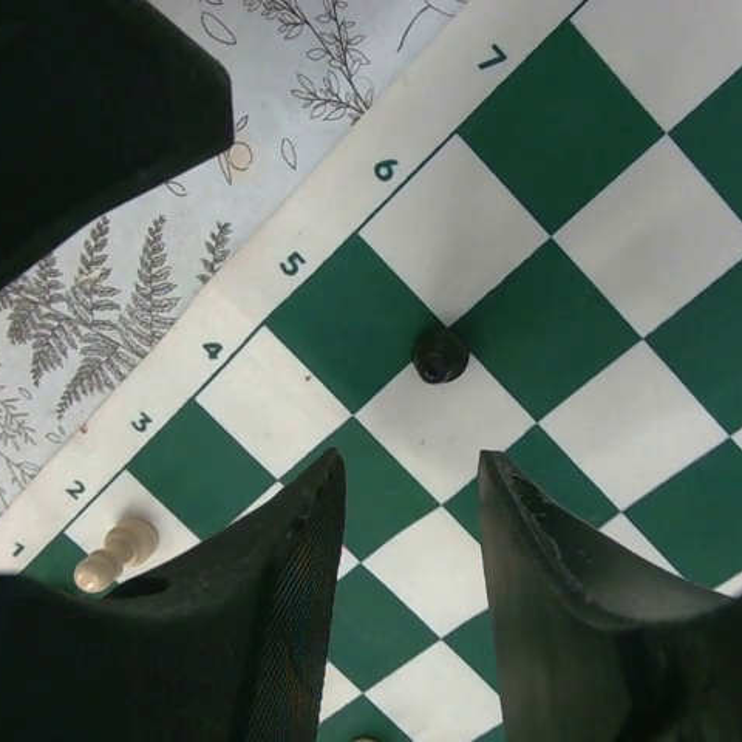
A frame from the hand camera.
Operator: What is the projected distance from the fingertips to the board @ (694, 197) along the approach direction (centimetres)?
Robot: about 6.0 cm
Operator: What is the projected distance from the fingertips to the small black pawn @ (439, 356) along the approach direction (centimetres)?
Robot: about 3.6 cm
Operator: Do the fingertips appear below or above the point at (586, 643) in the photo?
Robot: above
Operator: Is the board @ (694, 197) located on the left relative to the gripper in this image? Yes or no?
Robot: no
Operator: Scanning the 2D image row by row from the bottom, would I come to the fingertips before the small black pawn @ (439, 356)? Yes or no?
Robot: yes
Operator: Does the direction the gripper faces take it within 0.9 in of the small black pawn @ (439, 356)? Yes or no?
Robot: yes
